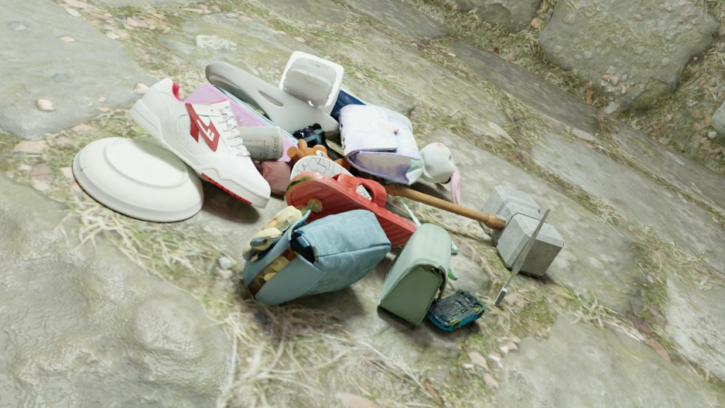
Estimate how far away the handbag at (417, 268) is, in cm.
97.6
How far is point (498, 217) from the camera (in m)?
1.211
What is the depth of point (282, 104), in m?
1.227
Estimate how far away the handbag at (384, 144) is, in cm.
122.4
